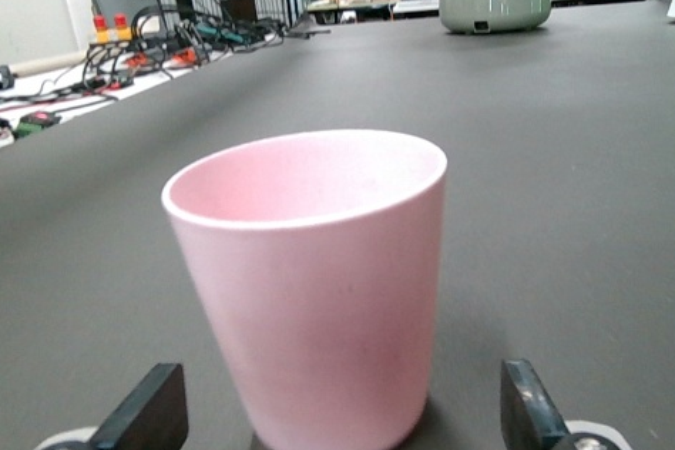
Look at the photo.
Q1. Fingertips to the pink cup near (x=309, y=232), what's the distance? Report lengths in millimeters.
A1. 71

